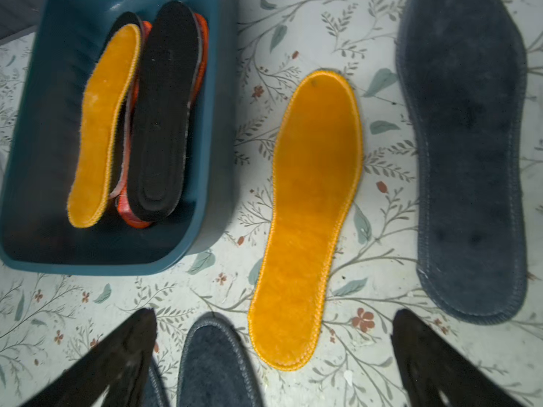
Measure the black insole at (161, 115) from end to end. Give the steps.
True span ≈ 23.6 cm
Opposite edges: (148, 221), (177, 1)
Span in pixels = sqrt((177 - 148)^2 + (221 - 1)^2) = 222 px
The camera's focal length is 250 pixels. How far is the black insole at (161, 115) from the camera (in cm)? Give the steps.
Depth = focal length * true span / span in pixels = 250 * 23.6 / 222 = 26.6 cm
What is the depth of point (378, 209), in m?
0.198
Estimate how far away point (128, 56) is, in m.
0.291
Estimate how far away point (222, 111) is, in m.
0.212
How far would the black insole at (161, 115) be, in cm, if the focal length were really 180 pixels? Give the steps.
Depth = focal length * true span / span in pixels = 180 * 23.6 / 222 = 19.1 cm
